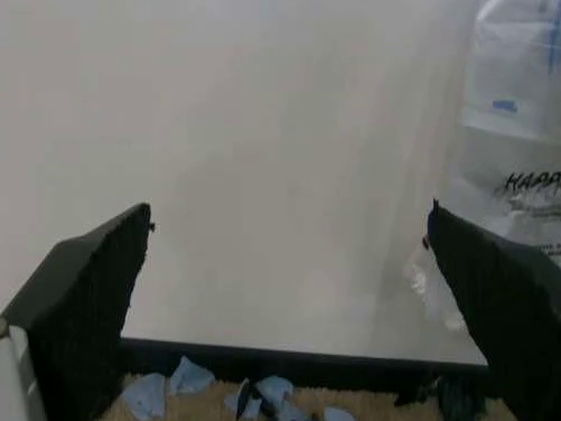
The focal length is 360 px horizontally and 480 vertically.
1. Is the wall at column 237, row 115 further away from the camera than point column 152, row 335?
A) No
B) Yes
A
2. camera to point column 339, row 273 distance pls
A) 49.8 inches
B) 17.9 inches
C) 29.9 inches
B
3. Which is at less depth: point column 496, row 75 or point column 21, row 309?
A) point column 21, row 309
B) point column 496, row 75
A
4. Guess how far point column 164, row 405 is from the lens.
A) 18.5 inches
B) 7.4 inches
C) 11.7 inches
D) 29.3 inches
A
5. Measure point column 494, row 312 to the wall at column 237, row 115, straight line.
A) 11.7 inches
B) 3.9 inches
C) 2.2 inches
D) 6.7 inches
A
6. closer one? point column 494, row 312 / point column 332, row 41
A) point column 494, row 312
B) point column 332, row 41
A
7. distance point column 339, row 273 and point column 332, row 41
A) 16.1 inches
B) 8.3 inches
B
